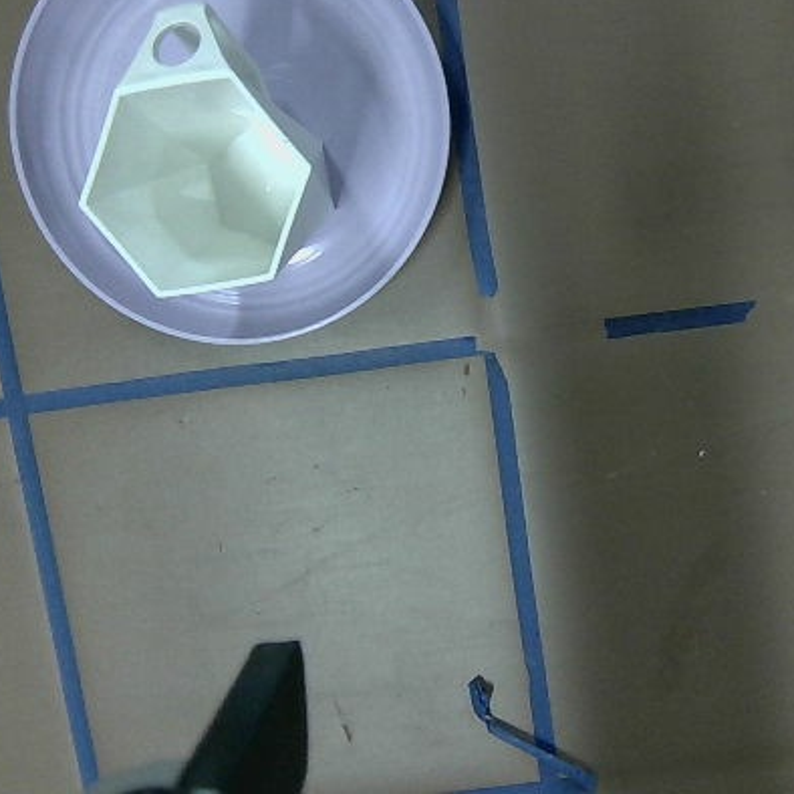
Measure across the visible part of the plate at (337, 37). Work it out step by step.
Real size ≈ 19.9 cm
Opposite edges: (11, 120), (448, 120)
Apparent size = 448 - 11 = 437 px
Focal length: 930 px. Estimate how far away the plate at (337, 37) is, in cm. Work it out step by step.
Depth = focal length · real size / apparent size = 930 · 19.9 / 437 = 42.4 cm
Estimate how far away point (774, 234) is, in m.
0.454
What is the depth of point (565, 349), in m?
0.462
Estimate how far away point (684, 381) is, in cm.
46.4
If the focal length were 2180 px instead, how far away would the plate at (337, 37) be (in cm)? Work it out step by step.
Depth = focal length · real size / apparent size = 2180 · 19.9 / 437 = 99.3 cm
